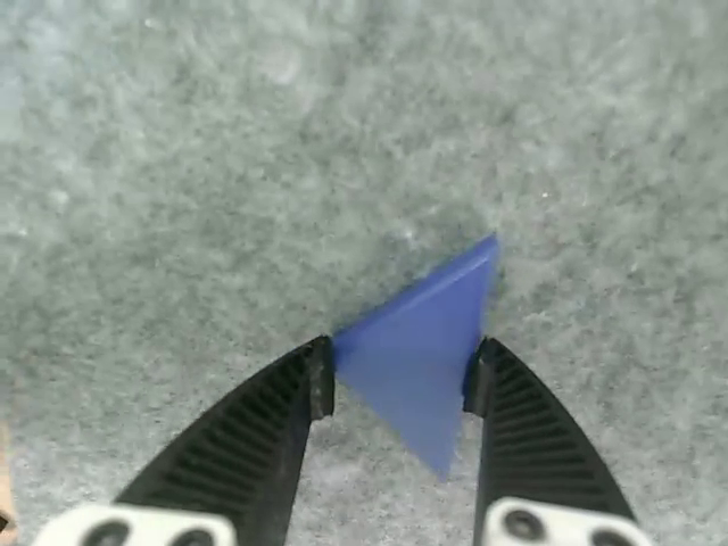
Looking at the darker blue triangle @ <415, 342> and pixel <93, 66>, what sits nearer the lens is pixel <93, 66>.
In this image, the depth of pixel <717, 341> is roughly 131mm.
The z-distance from the camera to pixel <551, 208> is 115mm.
Seen from the camera, pixel <226, 526> lies at a depth of 74mm.
Of pixel <216, 457> and pixel <449, 278>, the one nearer the lens is pixel <216, 457>.
